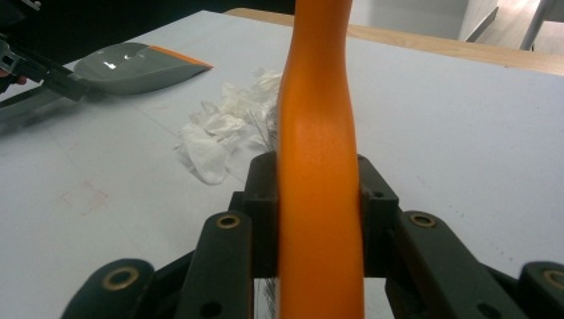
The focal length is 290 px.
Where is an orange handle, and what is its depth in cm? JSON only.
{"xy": [319, 255], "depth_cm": 7.3}
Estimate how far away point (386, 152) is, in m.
0.25
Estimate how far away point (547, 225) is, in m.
0.18
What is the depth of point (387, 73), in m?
0.35
